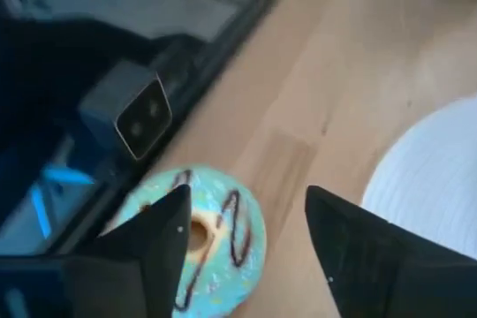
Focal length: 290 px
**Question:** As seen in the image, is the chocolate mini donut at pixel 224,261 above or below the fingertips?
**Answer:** below

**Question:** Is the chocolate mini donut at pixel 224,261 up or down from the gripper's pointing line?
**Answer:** down

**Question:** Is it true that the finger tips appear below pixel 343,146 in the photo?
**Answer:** yes

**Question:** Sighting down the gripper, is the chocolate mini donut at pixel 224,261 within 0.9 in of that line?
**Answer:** no

